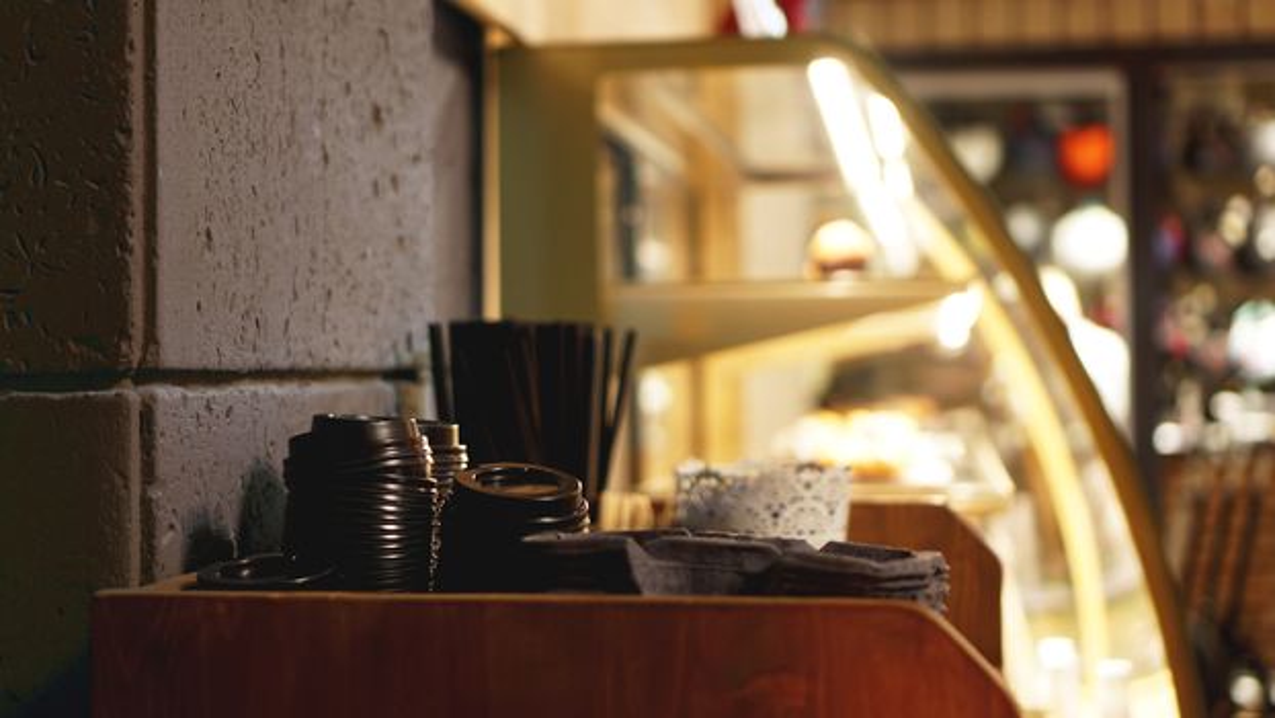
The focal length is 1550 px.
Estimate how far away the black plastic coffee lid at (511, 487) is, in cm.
108.5
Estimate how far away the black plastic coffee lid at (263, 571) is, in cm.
101.9
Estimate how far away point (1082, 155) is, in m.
7.008
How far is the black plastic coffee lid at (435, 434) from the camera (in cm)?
119.3
